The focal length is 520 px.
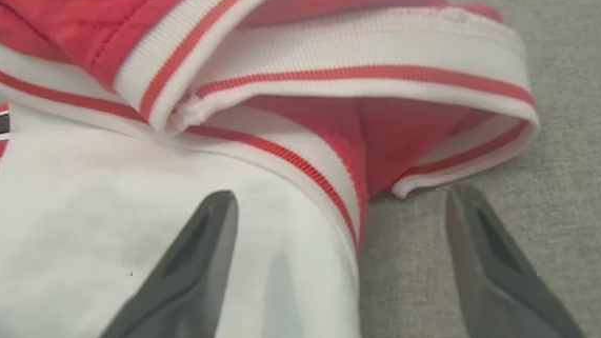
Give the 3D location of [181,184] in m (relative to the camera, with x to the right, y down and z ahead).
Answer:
(-0.029, 0.004, 0.130)

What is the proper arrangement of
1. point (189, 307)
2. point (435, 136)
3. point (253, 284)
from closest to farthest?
point (189, 307) < point (253, 284) < point (435, 136)

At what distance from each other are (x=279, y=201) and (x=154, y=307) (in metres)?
0.050

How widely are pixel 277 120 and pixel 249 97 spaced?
12 mm

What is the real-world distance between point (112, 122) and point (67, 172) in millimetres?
17

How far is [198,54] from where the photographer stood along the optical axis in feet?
0.398

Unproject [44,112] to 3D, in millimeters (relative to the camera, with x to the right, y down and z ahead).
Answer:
(-71, -16, 147)

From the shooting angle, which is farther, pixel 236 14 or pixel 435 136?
pixel 435 136

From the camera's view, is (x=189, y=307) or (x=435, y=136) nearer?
(x=189, y=307)

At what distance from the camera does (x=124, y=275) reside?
128mm

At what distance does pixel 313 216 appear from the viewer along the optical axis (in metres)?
0.120

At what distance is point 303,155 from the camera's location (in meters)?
0.129

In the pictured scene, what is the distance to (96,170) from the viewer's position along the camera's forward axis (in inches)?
5.41

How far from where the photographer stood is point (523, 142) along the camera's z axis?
13.9 cm

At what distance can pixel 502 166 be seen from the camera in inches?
5.86

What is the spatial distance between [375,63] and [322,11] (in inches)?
0.72

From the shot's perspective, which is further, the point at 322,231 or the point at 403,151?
the point at 403,151

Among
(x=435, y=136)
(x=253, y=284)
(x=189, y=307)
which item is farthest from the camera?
(x=435, y=136)

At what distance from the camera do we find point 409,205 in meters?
0.152

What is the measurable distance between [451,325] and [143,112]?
0.091 m

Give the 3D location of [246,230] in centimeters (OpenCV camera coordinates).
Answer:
(-1.2, 1.4, 12.1)

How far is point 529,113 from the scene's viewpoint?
12.7 centimetres

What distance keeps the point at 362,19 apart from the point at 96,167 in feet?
0.255
